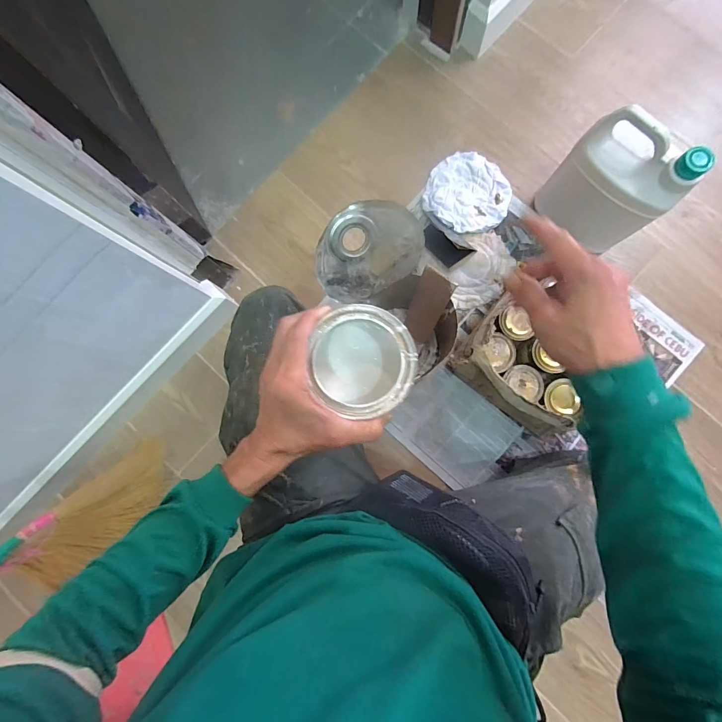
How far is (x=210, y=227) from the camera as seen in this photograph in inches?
32.12

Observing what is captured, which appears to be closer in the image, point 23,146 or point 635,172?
point 23,146

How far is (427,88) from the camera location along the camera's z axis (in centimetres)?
80.9

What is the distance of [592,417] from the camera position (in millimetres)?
285

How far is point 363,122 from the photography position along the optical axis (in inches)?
32.18

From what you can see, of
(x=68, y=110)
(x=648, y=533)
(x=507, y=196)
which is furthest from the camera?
(x=507, y=196)

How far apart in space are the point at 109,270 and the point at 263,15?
756 millimetres

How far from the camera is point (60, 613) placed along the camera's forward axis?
10.76 inches

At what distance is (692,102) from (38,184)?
3.875 feet

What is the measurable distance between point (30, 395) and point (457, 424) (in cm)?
71.3

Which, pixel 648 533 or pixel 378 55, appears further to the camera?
pixel 378 55

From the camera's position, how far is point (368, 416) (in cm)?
32.3

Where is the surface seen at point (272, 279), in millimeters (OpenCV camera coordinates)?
(-187, -173, 771)

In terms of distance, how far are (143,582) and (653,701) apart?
0.38m

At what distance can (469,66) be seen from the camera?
2.644 feet

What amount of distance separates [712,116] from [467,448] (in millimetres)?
868

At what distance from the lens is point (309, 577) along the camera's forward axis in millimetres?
326

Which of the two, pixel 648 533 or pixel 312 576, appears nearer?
pixel 648 533

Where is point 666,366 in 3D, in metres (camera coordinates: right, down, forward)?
(0.603, 0.011, 0.719)

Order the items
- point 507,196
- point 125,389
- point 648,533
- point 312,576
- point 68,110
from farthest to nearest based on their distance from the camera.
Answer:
point 507,196, point 125,389, point 68,110, point 312,576, point 648,533

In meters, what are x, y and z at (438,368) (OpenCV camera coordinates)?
(0.157, 0.015, 0.735)

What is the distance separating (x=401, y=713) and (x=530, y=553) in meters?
0.30

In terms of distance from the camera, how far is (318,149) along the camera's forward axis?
2.668 feet
